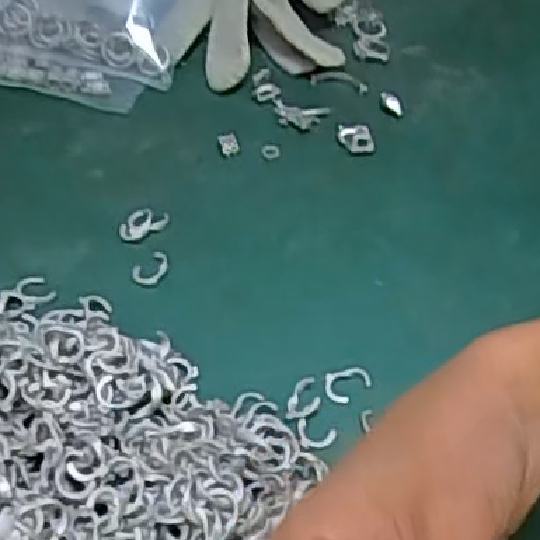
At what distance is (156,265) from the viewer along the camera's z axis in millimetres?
481

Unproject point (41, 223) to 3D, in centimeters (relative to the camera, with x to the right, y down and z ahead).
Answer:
(-12.3, -2.5, 50.9)

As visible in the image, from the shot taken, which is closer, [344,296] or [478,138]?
[344,296]

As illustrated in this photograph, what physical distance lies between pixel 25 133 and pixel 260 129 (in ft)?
0.46

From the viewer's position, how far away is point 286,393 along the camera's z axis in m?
0.42

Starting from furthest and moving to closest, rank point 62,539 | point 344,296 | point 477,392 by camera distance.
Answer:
point 344,296
point 62,539
point 477,392

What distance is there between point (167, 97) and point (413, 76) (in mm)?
157

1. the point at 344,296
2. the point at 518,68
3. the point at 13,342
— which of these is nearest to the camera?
the point at 13,342

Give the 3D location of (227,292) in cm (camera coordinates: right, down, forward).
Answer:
(-2.1, 1.1, 46.8)

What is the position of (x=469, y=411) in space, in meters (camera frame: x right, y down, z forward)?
(0.055, 0.039, 0.251)

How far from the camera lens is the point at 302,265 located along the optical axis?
481 mm

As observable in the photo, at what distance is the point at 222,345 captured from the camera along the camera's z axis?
1.446 ft

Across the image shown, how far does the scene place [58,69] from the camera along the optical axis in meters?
0.59

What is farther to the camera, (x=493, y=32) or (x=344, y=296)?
(x=493, y=32)

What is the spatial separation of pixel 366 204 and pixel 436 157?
0.06 metres

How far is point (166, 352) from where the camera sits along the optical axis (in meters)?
0.43

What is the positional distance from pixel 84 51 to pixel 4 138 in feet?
0.26

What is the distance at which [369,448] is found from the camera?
0.26 metres

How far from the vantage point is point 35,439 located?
0.39 metres

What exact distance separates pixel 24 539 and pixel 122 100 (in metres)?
0.30

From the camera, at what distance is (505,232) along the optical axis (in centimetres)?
48.7

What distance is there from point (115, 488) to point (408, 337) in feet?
0.51

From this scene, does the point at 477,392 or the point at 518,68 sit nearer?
the point at 477,392
